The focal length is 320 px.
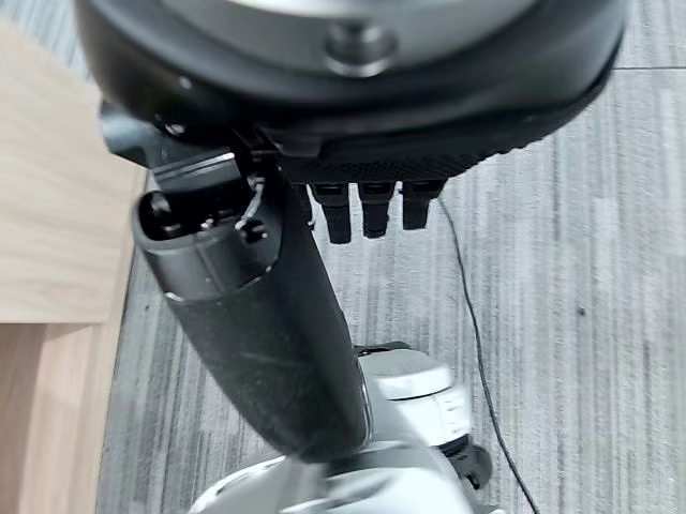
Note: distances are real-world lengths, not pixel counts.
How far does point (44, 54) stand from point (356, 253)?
559mm

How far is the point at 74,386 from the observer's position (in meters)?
0.549

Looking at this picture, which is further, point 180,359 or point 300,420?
point 180,359

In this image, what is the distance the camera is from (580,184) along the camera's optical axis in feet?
1.779

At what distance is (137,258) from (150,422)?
306mm

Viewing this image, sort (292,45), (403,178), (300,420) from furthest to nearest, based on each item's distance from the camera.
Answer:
(300,420), (403,178), (292,45)

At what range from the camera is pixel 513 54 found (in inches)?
1.72

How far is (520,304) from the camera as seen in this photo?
0.528 metres

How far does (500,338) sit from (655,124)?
0.447 metres

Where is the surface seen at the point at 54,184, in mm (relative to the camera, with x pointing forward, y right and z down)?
(494, -446, -128)

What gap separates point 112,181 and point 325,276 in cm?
68.1

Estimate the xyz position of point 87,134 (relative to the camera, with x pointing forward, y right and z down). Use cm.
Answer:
(54.4, -43.3, -22.6)

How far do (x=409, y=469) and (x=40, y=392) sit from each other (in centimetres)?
70.9

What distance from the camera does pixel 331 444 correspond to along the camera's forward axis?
0.356 feet

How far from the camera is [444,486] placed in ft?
0.450

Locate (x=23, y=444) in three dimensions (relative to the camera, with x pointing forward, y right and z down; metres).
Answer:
(0.544, -0.554, 0.306)

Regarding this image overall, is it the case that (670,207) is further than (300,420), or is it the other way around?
(670,207)

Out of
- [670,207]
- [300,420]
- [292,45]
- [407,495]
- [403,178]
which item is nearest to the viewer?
[292,45]

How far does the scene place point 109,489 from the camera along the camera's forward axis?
57.2 cm

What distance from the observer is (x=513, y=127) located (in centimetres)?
5.4

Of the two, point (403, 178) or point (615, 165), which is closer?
point (403, 178)

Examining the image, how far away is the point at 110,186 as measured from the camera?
0.591 metres

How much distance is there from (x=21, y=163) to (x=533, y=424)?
84.5 centimetres
